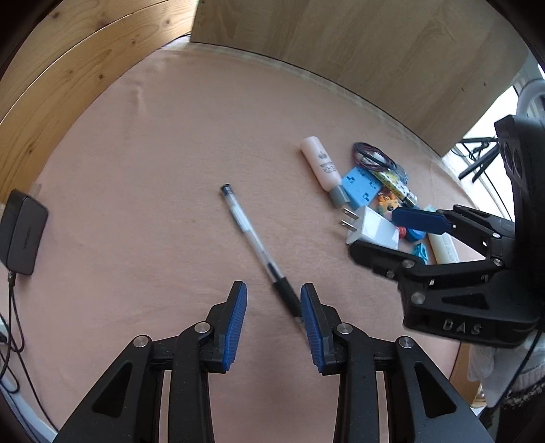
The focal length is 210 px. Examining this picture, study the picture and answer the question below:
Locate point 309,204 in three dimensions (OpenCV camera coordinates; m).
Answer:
(0.037, -0.024, 0.203)

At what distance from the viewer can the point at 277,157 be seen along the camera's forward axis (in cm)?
21.1

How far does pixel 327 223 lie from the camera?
0.201 m

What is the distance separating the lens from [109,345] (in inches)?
4.51

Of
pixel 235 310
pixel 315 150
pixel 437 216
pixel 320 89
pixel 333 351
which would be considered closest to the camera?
pixel 333 351

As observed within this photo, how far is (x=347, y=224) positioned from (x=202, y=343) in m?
0.164

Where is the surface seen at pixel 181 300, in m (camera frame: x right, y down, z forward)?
(-0.070, 0.056, 0.146)

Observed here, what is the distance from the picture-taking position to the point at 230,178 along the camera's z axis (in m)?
0.189

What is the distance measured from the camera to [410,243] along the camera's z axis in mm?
226

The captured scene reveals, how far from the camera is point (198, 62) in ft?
0.774

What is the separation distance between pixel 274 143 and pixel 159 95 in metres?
0.164

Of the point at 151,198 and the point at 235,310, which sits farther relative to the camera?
the point at 151,198

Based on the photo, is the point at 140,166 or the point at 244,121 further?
the point at 244,121

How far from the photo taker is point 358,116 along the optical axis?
287mm

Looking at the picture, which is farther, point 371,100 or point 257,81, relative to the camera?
point 371,100

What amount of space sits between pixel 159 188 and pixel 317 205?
0.151m

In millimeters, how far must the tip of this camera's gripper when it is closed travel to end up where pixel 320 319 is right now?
51

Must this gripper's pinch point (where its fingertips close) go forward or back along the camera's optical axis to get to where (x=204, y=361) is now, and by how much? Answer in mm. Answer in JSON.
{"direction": "back", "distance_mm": 69}

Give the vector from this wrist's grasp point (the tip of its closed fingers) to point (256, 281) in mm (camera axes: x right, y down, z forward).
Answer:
(-12, 8, 36)

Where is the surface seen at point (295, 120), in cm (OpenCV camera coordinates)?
(2.9, -13.5, 23.8)

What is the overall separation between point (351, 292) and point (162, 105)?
0.965ft

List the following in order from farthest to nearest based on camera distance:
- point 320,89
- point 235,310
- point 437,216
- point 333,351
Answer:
1. point 320,89
2. point 437,216
3. point 235,310
4. point 333,351

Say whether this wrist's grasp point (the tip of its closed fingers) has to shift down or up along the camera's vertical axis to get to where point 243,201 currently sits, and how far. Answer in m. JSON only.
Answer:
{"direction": "up", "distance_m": 0.059}

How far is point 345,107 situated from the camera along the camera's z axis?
0.286 meters

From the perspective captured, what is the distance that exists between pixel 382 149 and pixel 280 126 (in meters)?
0.168

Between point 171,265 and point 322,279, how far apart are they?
13.0cm

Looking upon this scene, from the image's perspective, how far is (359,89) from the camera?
0.309m
